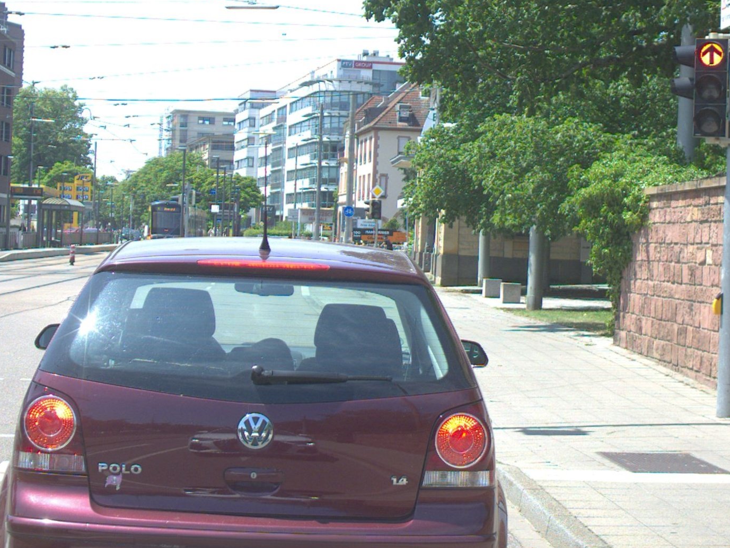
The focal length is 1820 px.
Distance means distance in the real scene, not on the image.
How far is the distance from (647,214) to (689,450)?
9.23 m

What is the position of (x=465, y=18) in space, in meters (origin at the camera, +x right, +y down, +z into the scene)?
(1.45, -3.67, 26.33)

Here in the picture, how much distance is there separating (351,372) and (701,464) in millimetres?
6776

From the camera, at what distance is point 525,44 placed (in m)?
29.8

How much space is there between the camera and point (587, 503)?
10001 mm

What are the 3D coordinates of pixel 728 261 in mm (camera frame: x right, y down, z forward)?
(3710, -131, 18655)

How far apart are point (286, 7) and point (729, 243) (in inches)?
1620

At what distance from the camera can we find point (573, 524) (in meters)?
9.24

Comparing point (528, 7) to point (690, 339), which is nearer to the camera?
point (690, 339)

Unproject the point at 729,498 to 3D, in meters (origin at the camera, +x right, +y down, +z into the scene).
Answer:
(2.06, 1.26, 10.37)

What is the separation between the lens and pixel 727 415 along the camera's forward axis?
15.8m

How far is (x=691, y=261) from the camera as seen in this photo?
2038 cm

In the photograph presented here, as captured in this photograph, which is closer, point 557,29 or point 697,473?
point 697,473

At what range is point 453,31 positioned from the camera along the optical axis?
28342mm

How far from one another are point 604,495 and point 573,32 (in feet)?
64.7

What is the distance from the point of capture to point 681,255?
20775mm

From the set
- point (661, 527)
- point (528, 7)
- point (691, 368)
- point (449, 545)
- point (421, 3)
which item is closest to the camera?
point (449, 545)

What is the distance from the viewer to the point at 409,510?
5432 mm

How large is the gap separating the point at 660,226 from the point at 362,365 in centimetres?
1653

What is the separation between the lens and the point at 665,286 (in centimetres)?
2178

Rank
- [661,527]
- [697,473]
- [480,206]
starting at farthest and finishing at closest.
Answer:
1. [480,206]
2. [697,473]
3. [661,527]

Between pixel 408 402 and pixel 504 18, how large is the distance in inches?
836

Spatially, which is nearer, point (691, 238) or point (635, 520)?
point (635, 520)
